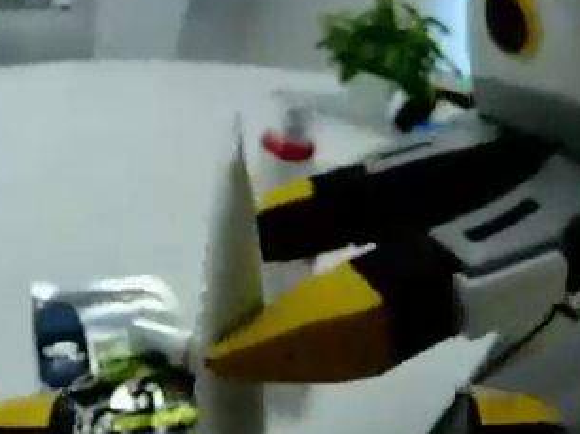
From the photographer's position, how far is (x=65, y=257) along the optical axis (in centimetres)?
31.1

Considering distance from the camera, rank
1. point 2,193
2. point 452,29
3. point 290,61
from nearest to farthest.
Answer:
point 2,193 < point 452,29 < point 290,61

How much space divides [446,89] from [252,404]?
3.715 ft

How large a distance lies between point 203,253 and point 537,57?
0.328m

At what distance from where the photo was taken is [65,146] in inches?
19.41

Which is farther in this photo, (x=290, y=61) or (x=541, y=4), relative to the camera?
(x=290, y=61)

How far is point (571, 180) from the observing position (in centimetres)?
9.7

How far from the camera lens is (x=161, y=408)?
21.8 cm

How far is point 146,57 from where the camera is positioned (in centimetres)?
273.0

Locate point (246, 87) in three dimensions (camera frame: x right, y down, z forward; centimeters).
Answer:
(-11.4, -35.3, 105.1)

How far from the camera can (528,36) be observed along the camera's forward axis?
0.099 meters

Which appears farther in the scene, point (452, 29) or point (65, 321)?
point (452, 29)

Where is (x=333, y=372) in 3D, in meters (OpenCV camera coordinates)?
(0.011, 0.039, 0.095)

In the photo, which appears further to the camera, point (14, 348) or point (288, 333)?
point (14, 348)

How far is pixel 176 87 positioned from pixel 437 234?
3.002ft

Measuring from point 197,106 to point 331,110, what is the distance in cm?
41.5

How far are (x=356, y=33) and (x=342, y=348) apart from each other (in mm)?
1043

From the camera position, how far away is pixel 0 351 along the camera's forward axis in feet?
0.688

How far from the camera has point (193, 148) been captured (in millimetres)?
594

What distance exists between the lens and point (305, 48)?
105.47 inches

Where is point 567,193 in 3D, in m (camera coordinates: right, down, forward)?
(0.079, -0.007, 0.094)

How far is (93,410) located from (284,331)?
18.1 cm

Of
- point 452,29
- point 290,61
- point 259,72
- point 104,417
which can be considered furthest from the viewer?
point 290,61
